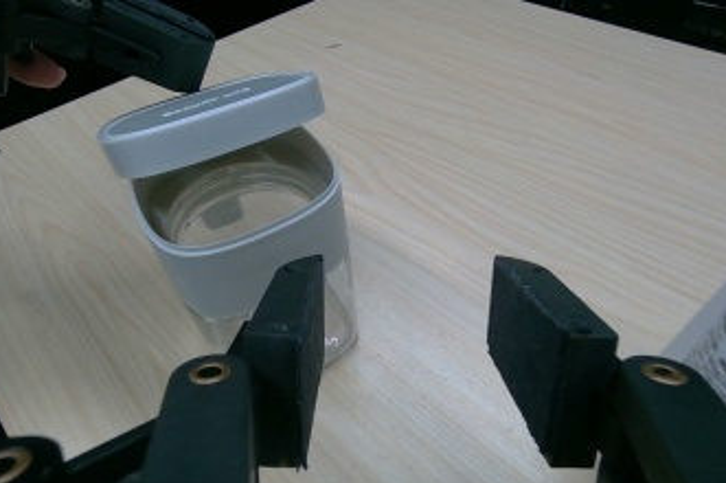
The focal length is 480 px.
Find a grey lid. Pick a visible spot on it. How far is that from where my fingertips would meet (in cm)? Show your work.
Where the fingertips would meet: pixel (405, 299), depth ~ 11.2 cm
Grey lid: pixel (196, 126), depth ~ 13.3 cm
Ahead = object depth - fingertip depth = 13.3 - 11.2 = 2.1 cm
Right of the fingertips ~ -5.7 cm
Down from the fingertips ~ -4.7 cm
Straight-line distance = sqrt(ahead**2 + right**2 + down**2) = sqrt(2.1**2 + (-5.7)**2 + (-4.7)**2) = 7.7 cm
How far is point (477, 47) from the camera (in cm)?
46.4
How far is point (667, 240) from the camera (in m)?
0.286
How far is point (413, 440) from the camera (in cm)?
21.3
